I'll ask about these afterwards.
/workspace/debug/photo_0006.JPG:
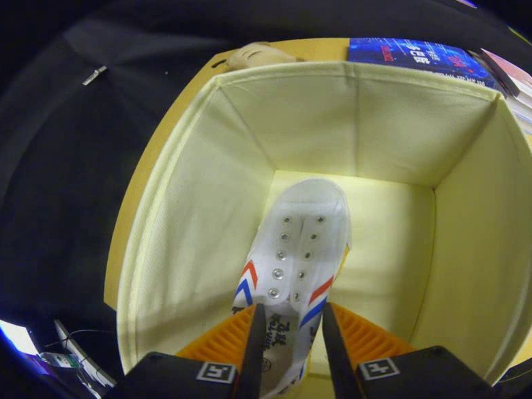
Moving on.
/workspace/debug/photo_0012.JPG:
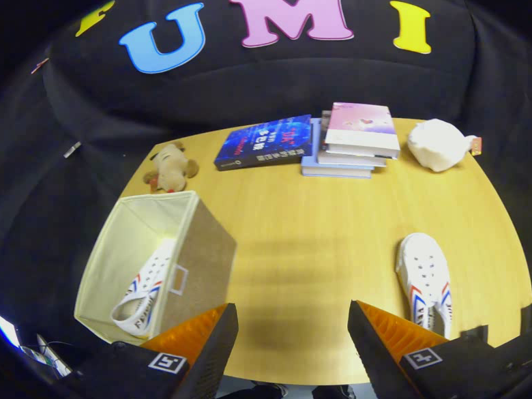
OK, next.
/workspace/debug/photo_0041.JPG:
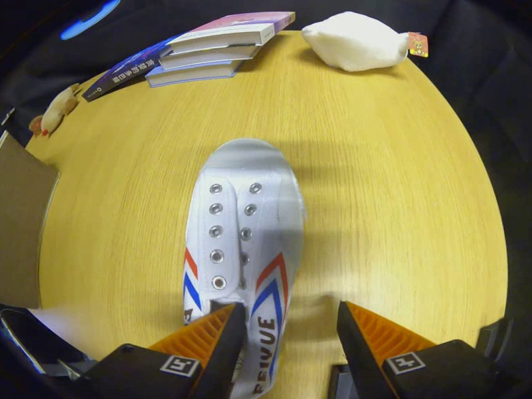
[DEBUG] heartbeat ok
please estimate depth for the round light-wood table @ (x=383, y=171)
around 20.3 cm
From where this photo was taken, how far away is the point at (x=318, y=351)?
around 13.7 cm
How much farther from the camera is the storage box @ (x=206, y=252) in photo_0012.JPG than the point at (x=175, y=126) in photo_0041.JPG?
6.3 cm
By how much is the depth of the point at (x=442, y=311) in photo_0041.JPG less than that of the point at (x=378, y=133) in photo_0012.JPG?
31.2 cm
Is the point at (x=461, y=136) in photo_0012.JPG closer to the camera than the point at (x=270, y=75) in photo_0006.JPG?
no
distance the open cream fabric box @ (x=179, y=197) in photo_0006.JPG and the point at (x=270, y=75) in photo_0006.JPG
around 10.6 cm
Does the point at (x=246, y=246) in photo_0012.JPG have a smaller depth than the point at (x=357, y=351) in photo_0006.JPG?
no
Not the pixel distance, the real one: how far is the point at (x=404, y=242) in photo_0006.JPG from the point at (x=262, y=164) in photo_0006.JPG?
around 17.8 cm
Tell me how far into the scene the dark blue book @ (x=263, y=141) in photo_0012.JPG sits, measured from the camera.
around 57.4 cm
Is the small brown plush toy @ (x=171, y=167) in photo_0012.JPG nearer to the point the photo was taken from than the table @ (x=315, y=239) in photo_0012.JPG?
no
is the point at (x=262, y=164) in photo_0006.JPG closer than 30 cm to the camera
yes
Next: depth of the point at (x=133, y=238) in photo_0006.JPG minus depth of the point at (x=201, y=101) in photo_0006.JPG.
around -3.4 cm
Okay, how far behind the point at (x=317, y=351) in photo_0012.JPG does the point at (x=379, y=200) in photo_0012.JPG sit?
around 16.9 cm
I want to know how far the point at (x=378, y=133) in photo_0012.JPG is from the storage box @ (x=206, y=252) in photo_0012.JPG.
around 45.2 cm
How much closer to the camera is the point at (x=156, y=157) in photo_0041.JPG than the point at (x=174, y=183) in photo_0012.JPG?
34.1 cm
